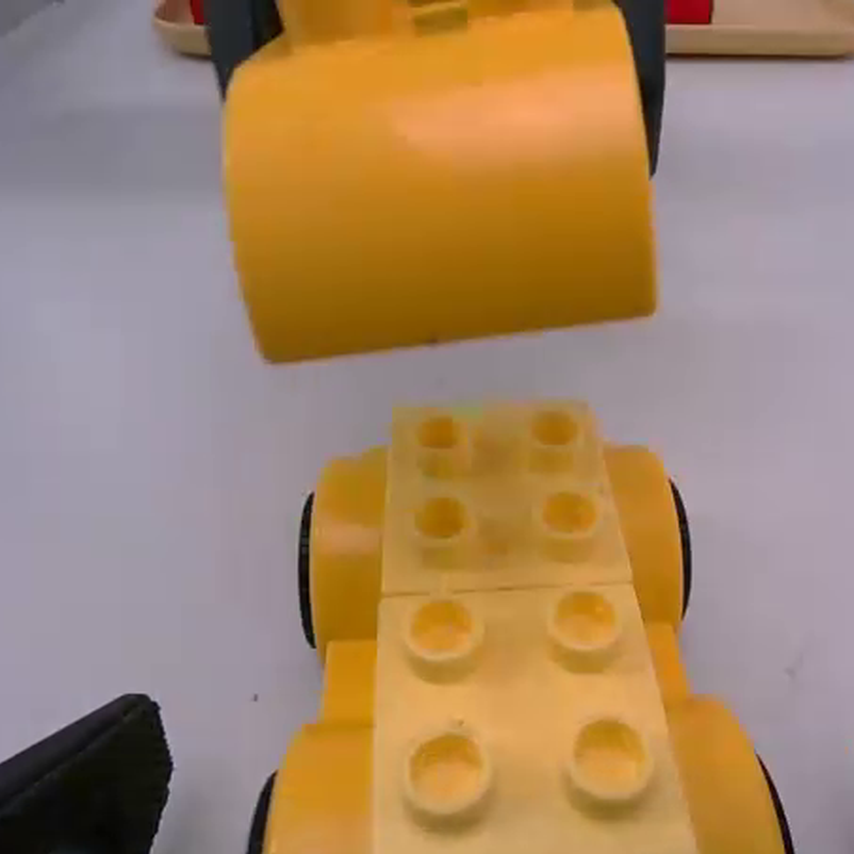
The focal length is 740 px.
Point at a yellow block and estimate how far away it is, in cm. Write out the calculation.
Pixel: (434, 161)
Edge pixels: (227, 187), (643, 141)
Span in the image = sqrt((643 - 227)^2 + (187 - 141)^2) = 419 px
Real span: about 3.1 cm
Depth = focal length * real span / span in the image = 740 * 3.1 / 419 = 5.5 cm
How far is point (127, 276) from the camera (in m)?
0.22
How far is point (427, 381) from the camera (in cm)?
18.6
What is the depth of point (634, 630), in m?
0.09
